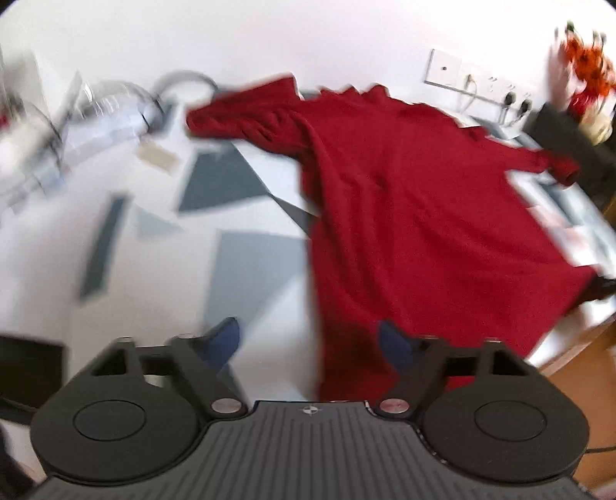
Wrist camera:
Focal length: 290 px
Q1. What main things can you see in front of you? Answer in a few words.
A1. Dark red garment, table, wall outlet, cords

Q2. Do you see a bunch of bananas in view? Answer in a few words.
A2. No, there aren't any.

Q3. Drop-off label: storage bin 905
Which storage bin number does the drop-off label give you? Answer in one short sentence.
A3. The label gives storage bin 905.

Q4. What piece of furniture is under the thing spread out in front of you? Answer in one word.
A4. Table

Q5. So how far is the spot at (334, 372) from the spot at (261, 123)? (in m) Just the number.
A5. 0.339

